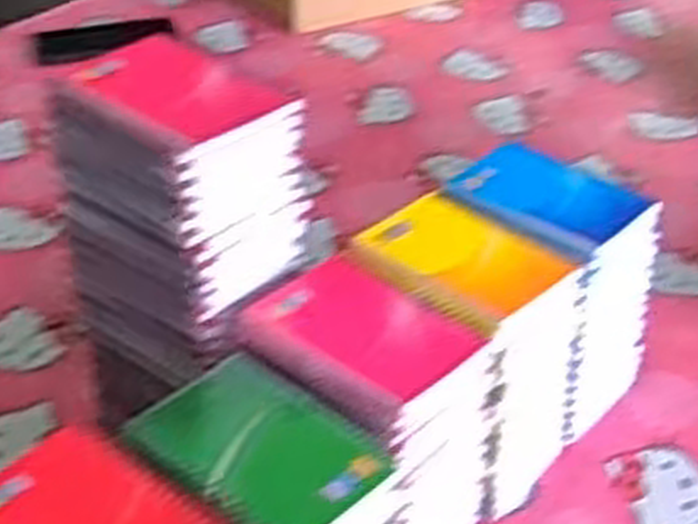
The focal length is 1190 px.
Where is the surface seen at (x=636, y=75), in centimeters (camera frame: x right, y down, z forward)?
(34.4, -22.3, 139.9)

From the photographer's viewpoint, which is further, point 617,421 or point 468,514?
point 617,421

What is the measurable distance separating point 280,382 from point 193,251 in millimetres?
95

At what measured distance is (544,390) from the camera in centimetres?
81.4

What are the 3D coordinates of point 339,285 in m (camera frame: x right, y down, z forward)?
(-0.005, 0.015, 0.753)

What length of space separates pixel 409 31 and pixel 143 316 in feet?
2.683

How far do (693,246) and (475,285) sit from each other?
1.505 ft

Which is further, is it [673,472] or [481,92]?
[481,92]

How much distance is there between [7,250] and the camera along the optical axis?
3.608ft

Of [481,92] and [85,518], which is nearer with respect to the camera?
[85,518]

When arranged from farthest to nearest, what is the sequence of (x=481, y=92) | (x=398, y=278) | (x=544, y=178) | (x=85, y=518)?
(x=481, y=92) → (x=544, y=178) → (x=398, y=278) → (x=85, y=518)

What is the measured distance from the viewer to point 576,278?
77.7 cm

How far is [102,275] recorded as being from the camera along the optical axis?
799mm

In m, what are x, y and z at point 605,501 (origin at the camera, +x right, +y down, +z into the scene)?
(0.184, 0.171, 0.840)

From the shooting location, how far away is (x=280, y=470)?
0.640m

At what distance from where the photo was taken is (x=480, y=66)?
1.436 meters

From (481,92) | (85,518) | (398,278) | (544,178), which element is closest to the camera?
(85,518)

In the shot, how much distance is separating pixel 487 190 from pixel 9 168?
0.565 metres

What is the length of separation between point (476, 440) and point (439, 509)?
5.0 centimetres

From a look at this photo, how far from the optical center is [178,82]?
0.747 meters

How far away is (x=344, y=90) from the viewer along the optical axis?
4.431ft

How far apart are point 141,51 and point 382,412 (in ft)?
0.957

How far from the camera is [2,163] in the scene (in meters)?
1.218
